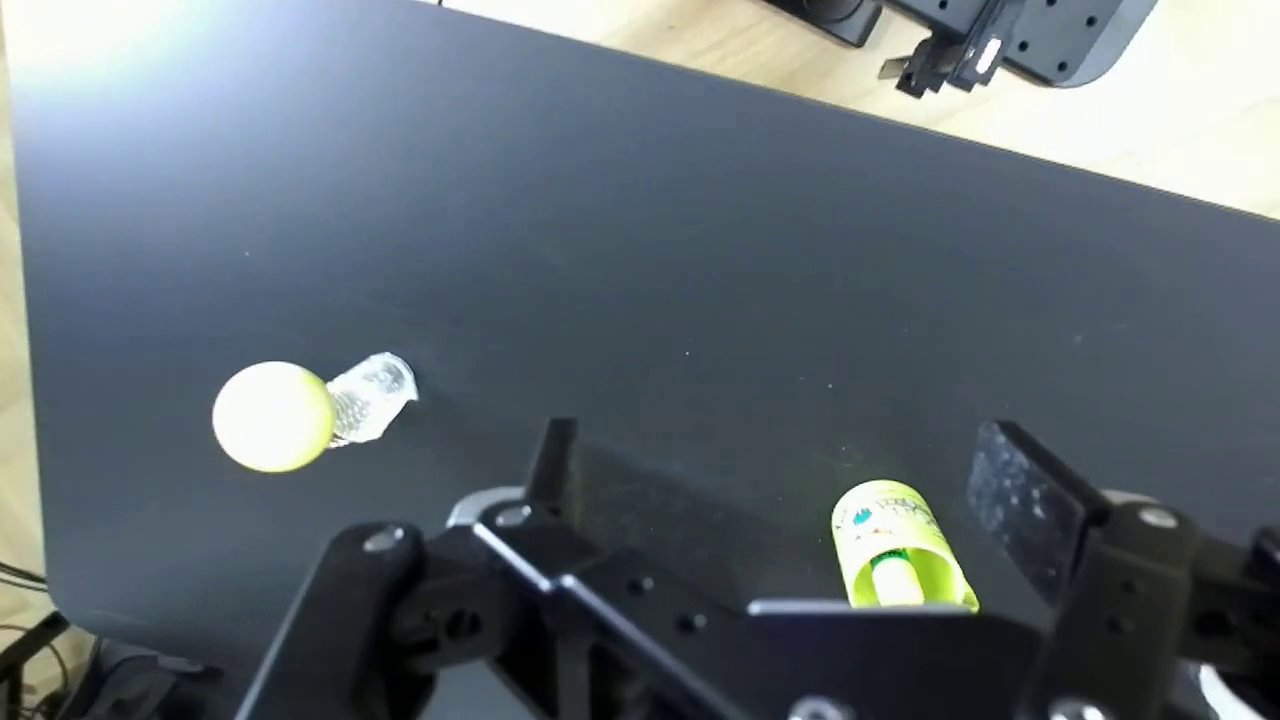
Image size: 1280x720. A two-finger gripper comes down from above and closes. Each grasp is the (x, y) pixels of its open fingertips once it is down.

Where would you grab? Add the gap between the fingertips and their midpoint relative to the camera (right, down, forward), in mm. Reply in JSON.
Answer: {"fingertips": [[220, 377], [321, 467]], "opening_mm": 88, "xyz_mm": [-253, 41, 500]}

